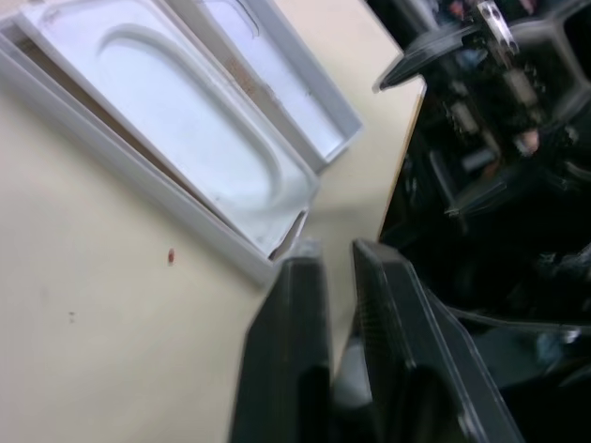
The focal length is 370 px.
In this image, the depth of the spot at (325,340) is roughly 0.065 metres.
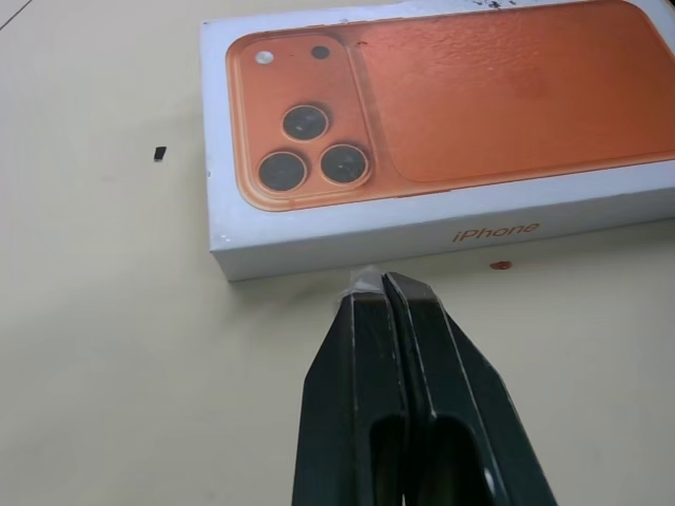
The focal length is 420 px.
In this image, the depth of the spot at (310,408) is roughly 0.062 metres.
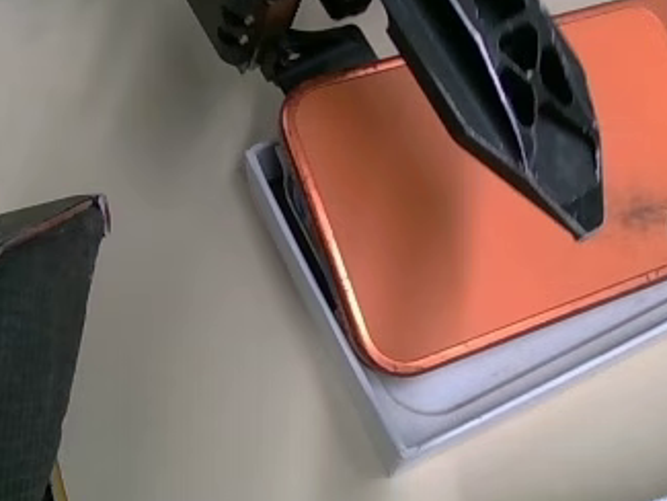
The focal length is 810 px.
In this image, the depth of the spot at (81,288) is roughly 0.094 metres.
